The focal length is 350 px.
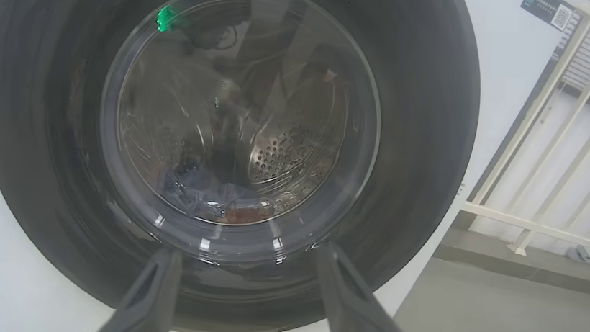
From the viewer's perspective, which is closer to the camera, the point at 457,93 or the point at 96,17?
the point at 96,17

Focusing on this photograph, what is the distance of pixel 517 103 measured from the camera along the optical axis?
1.342 ft

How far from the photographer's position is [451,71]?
1.120 ft

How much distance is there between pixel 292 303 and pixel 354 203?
0.138m

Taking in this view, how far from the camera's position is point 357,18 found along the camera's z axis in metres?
0.327

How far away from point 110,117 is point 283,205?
0.216 m

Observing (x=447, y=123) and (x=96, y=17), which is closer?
(x=96, y=17)

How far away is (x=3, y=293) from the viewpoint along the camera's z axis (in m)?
0.358

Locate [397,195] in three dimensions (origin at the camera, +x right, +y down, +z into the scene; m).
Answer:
(0.110, 0.033, 0.392)

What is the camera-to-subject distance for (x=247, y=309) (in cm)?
39.3

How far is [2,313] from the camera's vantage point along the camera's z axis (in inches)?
14.46

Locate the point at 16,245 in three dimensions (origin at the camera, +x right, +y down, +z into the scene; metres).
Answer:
(-0.300, 0.086, 0.340)

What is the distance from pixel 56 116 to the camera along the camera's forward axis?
0.294 metres

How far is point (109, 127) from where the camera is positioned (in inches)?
13.13

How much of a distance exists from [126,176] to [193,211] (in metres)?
0.087

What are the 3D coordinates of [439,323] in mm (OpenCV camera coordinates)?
(388, 426, 955)

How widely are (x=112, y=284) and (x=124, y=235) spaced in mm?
56

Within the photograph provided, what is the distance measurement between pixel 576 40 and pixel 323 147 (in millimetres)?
906

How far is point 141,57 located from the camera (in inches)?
12.60

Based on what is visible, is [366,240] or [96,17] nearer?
[96,17]

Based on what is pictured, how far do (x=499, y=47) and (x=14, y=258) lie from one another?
560mm
